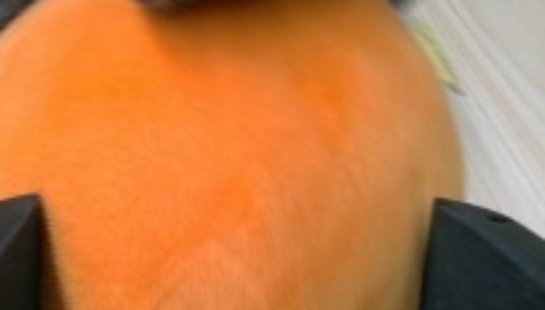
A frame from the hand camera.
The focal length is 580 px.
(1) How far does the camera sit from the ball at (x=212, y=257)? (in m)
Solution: Somewhere near 0.085 m.
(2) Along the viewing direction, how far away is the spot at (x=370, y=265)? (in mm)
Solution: About 92 mm from the camera.
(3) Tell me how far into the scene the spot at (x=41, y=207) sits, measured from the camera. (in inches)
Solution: Somewhere near 3.3 in.
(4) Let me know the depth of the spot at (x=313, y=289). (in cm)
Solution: Approximately 8.6 cm.
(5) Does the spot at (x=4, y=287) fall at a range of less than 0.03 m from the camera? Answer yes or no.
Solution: no
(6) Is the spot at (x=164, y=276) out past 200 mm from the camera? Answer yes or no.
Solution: no
